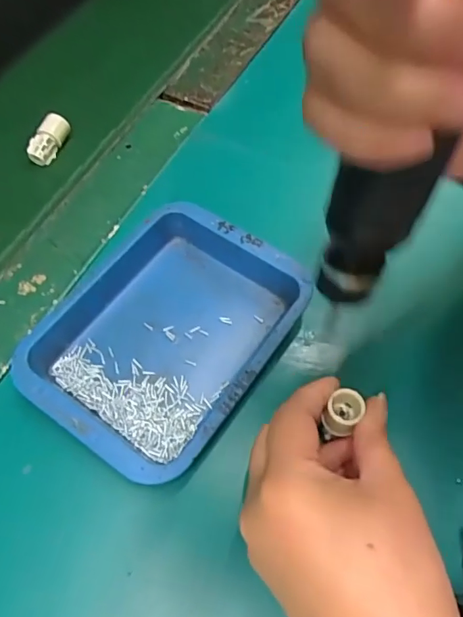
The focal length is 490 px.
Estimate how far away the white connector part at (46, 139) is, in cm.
39.4
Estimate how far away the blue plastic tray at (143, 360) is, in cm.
29.7
